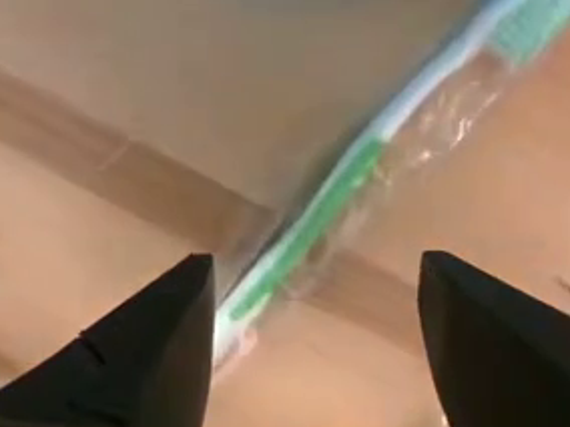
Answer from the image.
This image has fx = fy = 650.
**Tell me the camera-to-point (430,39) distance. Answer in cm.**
approx. 17.0 cm

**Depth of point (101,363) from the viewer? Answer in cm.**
approx. 6.8 cm

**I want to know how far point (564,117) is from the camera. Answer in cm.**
approx. 17.2 cm

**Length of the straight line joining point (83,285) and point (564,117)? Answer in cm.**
approx. 13.9 cm

